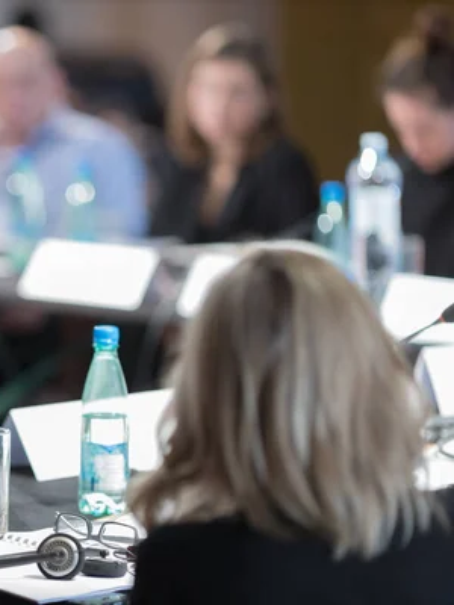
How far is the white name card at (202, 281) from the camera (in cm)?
623.1
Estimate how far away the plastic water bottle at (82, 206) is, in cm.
838.0
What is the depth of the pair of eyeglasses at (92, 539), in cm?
335.9
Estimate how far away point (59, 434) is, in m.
3.995
